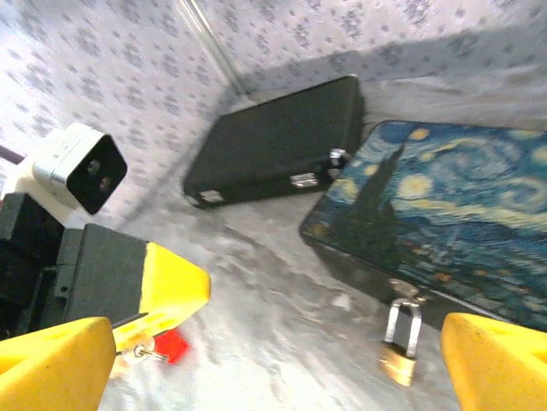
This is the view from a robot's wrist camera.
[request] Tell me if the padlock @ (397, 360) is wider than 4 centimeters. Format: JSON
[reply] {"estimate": false}
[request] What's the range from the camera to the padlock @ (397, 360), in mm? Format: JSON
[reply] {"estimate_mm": 278}
